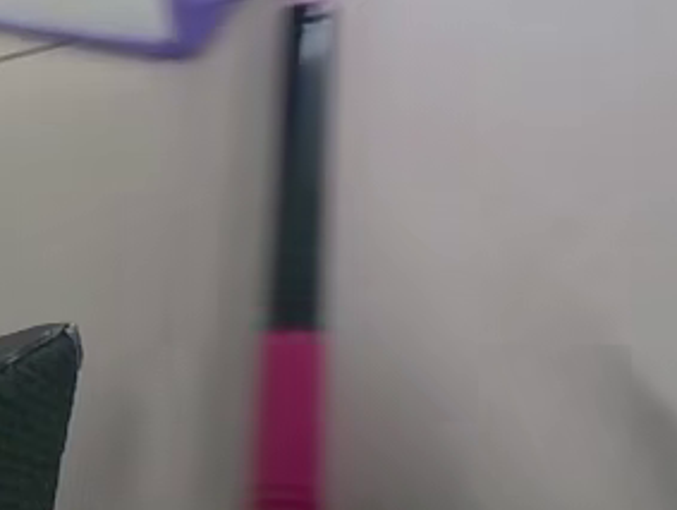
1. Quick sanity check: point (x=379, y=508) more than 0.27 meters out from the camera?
No
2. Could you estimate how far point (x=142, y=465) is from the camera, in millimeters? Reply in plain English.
Seen from the camera, point (x=142, y=465) lies at a depth of 114 millimeters.
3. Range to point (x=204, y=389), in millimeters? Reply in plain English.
The z-distance from the camera to point (x=204, y=389) is 122 millimeters.
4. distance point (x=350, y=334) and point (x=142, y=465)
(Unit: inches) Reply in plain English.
Point (x=142, y=465) lies at a distance from point (x=350, y=334) of about 1.3 inches.
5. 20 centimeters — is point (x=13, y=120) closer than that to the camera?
Yes
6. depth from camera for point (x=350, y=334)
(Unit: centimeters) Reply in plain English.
From the lens, point (x=350, y=334) is about 12.9 centimeters away.
